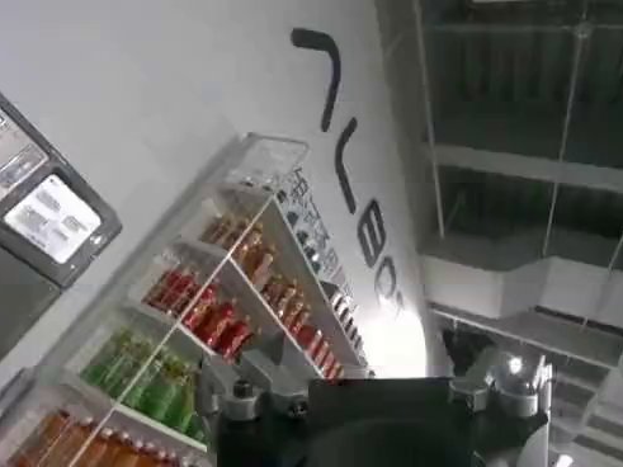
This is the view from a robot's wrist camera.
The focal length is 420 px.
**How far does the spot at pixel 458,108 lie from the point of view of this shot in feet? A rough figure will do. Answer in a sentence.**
Seen from the camera, the spot at pixel 458,108 lies at a depth of 14 ft.

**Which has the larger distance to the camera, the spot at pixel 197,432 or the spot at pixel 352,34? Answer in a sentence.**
Of the spot at pixel 197,432 and the spot at pixel 352,34, the one with the larger depth is the spot at pixel 352,34.

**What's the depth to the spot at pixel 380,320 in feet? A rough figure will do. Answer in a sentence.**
As far as I can tell, the spot at pixel 380,320 is 15 ft from the camera.

